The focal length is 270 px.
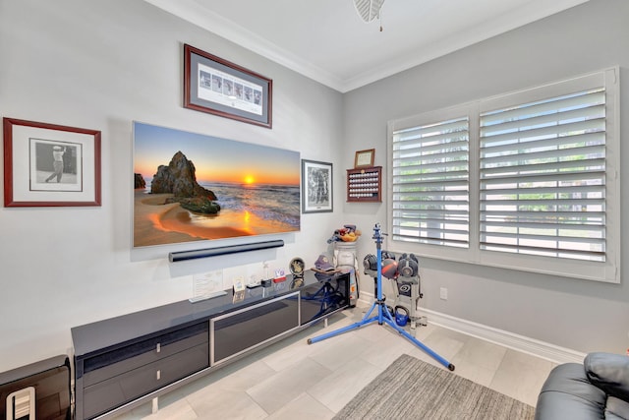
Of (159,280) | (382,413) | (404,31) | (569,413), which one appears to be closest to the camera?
(569,413)

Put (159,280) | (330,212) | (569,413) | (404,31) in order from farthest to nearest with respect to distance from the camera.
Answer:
(330,212) > (404,31) > (159,280) > (569,413)

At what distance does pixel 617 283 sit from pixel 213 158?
332cm

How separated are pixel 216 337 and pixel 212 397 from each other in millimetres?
376

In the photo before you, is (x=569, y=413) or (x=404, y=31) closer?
(x=569, y=413)

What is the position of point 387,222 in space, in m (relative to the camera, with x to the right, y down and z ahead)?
(0.89, 0.16, 3.33)

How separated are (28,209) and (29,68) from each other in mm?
849

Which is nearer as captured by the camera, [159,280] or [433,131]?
[159,280]

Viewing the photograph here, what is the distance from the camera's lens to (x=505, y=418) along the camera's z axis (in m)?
1.71

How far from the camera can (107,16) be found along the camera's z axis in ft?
6.29

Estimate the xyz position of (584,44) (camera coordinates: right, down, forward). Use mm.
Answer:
(2116, -1295, 2152)

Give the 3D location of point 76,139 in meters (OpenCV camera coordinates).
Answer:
(-1.56, -0.46, 1.80)

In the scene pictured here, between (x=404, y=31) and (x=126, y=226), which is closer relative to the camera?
(x=126, y=226)

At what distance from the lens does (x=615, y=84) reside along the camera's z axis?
2.01 m

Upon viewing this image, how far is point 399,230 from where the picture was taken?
3.23 m

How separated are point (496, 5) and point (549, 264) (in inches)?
86.8

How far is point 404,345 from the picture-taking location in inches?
101

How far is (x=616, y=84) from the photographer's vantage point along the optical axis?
2.01m

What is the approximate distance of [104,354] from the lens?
157 cm

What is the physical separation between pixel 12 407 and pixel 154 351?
63 cm

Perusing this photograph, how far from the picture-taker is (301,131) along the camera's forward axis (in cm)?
327

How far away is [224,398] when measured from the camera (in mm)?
1883

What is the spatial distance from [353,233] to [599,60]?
8.54 feet
